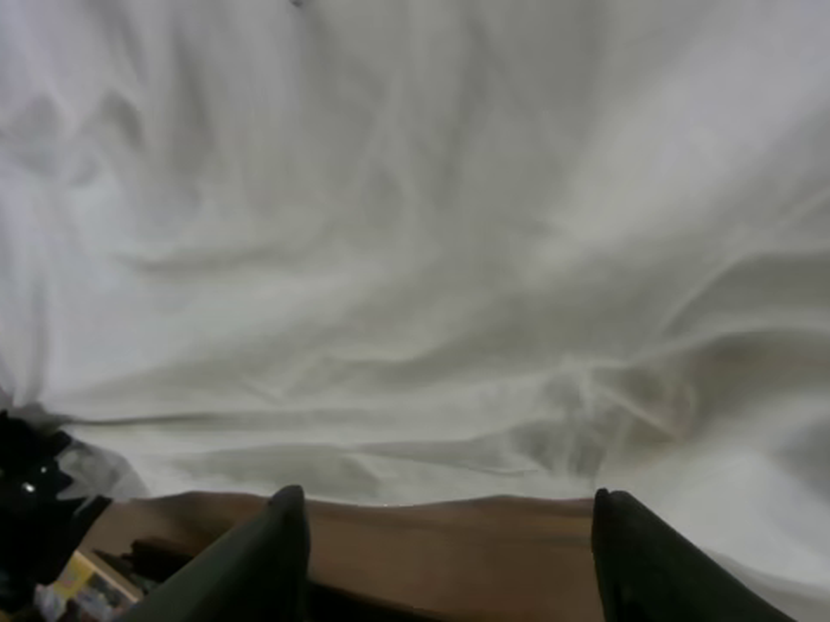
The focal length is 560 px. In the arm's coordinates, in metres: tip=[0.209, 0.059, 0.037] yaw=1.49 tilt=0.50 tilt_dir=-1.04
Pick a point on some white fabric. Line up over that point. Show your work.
White fabric: at (421, 251)
Going straight down, the gripper lands at: (555, 328)
Gap right in the picture ≈ -0.035 m
Gap up in the picture ≈ 0.011 m
Picture right, in the arm's axes = (cos(yaw), sin(yaw)) = (cos(1.49), sin(1.49)) = (0.081, 0.997)
Picture up, in the arm's axes = (-sin(yaw), cos(yaw)) = (-0.997, 0.081)
Move = gap right · picture right + gap up · picture up = -0.035 · (0.081, 0.997) + 0.011 · (-0.997, 0.081) = (-0.014, -0.034) m
New position = tip + move = (0.209, 0.059) + (-0.014, -0.034) = (0.195, 0.025) m
Length of the move = √((-0.014)² + (-0.034)²) = 0.037 m
Lined up to begin with (within 0.02 m)? 0.037 ≥ 0.02, so no
